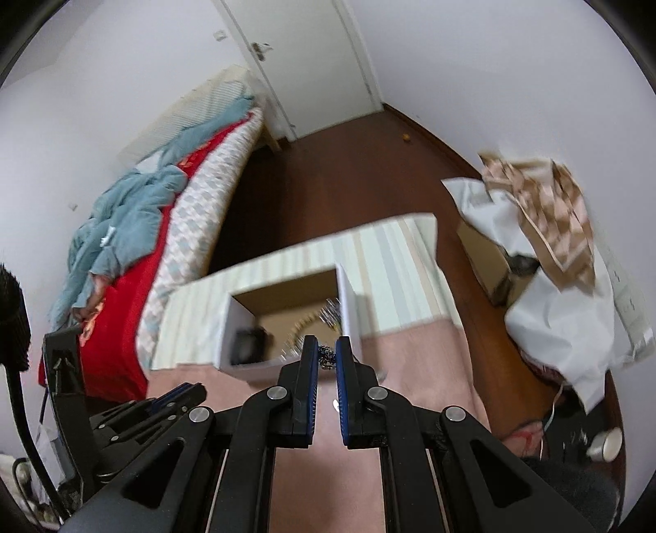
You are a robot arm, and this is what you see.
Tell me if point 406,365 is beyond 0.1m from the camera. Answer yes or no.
yes
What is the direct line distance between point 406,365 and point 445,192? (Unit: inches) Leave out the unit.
41
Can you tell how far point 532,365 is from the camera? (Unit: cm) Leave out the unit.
48
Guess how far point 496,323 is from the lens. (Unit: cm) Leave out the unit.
65
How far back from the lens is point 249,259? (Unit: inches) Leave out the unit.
49
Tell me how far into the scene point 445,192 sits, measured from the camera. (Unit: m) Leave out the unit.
1.06
